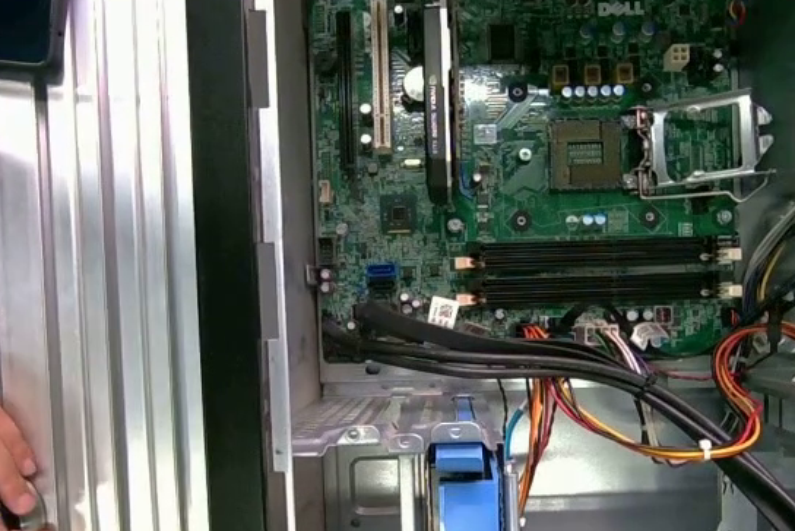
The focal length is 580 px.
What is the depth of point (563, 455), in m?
0.358
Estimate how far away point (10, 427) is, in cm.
34.9
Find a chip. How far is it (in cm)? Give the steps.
Pixel: (583, 147)
Edge pixels: (550, 155), (620, 155)
Apparent span = 620 − 550 = 70 px
Physical span ≈ 4.0 cm
Depth = focal length × physical span / apparent span = 580 × 4.0 / 70 = 33.1 cm
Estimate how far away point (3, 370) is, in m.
0.366
